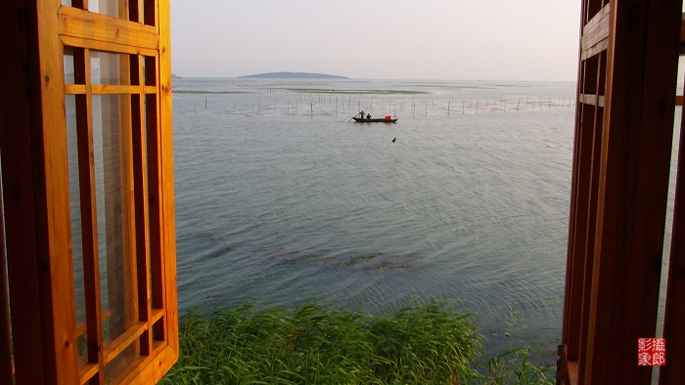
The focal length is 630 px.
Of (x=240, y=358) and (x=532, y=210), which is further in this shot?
(x=532, y=210)

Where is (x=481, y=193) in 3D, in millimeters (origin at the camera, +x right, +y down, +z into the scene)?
(4096, 43, 18359)

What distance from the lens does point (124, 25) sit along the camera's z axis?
2.62 metres

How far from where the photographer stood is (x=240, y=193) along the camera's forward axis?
17328 mm

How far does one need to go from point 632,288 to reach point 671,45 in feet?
2.39

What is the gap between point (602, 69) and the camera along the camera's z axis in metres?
2.44

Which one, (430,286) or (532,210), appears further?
(532,210)

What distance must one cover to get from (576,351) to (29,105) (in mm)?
2488

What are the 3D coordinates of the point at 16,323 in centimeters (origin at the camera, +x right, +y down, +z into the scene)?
(-116, 47, 221)

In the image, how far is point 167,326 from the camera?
3.17 metres

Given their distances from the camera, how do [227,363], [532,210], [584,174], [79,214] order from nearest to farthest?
[79,214]
[584,174]
[227,363]
[532,210]

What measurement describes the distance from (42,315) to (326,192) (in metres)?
15.6

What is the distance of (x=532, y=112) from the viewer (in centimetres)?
5406

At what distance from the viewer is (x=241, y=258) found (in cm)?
1143

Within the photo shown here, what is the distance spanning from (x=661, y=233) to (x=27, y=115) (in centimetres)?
204

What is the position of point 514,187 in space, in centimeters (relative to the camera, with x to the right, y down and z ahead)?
(535, -17, 1948)

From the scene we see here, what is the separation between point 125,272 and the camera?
2814 mm

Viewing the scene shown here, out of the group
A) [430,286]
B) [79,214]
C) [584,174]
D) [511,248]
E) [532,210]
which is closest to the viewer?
[79,214]

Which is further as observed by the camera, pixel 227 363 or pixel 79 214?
pixel 227 363

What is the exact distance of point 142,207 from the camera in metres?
2.88

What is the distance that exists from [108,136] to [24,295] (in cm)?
79

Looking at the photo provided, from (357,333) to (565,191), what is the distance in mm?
14052

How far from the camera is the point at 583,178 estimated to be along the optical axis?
2.91m
